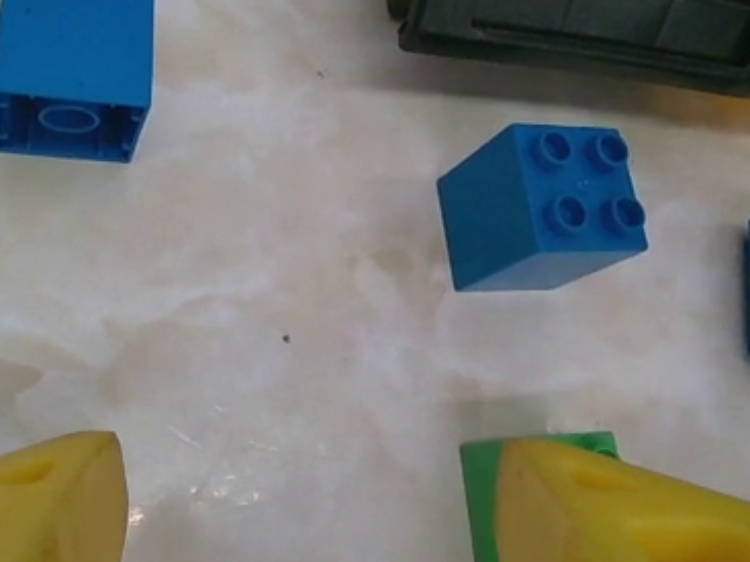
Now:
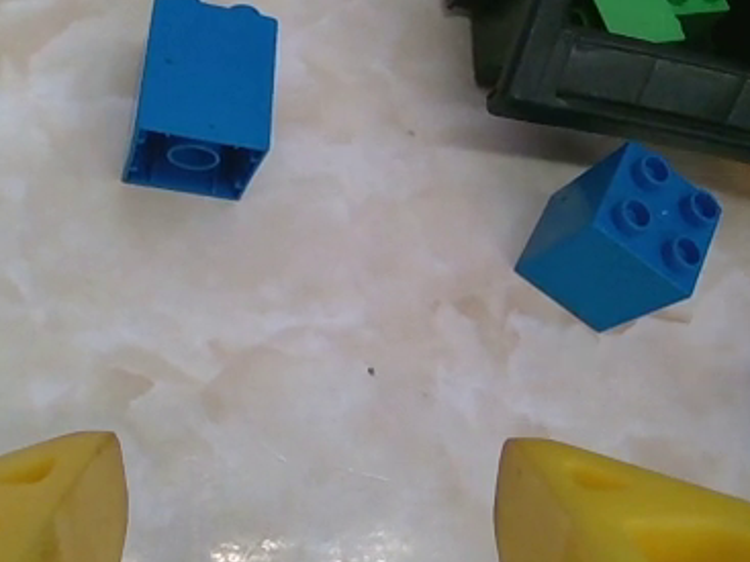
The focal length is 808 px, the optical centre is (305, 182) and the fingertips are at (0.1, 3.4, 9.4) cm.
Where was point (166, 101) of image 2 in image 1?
[26, 57]
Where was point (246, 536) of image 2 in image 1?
[155, 524]
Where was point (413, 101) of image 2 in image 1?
[320, 39]
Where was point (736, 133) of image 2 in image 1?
[666, 56]
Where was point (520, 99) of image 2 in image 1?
[433, 32]
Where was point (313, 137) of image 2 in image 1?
[210, 87]
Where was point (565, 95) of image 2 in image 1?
[481, 24]
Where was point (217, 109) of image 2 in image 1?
[87, 63]
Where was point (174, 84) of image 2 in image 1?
[35, 38]
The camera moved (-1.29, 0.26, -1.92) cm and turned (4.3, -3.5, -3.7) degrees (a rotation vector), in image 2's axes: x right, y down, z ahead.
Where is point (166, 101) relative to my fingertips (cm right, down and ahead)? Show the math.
Same point in image 1: (26, 57)
Lens distortion: small
With the camera's turn undone = (26, 57) rotated by (-4.3, 3.5, 3.7) degrees = (89, 105)
Disparity in x = 89 - 166 = -77 px
Pixels from centre = 89 - 305 = -216 px
Depth = (focal length * move right - pixels from centre * move ahead) / disparity = (808 * (-1.29) - (-216) * (-1.92)) / (-77) = (-1042.32 - 414.72) / (-77) = -1457.04 / (-77) = 18.9 cm
Right of the camera = (x - centre x) * depth / focal length = (166 - 305) * 18.9 / 808 = -3.3 cm
Down from the camera = (y - centre y) * depth / focal length = (101 - 182) * 18.9 / 808 = -1.9 cm
Offset = (right, down, depth) - fingertips = (-3.3, -1.9, 18.9) - (0.1, 3.4, 9.4) = (-3.4, -5.3, 9.5) cm
Would the fingertips close on that exact spot? no
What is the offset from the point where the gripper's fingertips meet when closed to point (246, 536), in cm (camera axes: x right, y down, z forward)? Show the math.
Same point in image 1: (155, 524)
Lens distortion: small
With the camera's turn undone = (155, 524) rotated by (-4.3, 3.5, 3.7) degrees = (177, 585)
Disparity in x = 177 - 246 = -69 px
Pixels from centre = 177 - 305 = -128 px
Depth = (focal length * move right - pixels from centre * move ahead) / disparity = (808 * (-1.29) - (-128) * (-1.92)) / (-69) = (-1042.32 - 245.76) / (-69) = -1288.08 / (-69) = 18.7 cm
Right of the camera = (x - centre x) * depth / focal length = (246 - 305) * 18.7 / 808 = -1.4 cm
Down from the camera = (y - centre y) * depth / focal length = (536 - 182) * 18.7 / 808 = 8.2 cm
Offset = (right, down, depth) - fingertips = (-1.4, 8.2, 18.7) - (0.1, 3.4, 9.4) = (-1.5, 4.8, 9.3) cm
Would the fingertips close on that exact spot? no
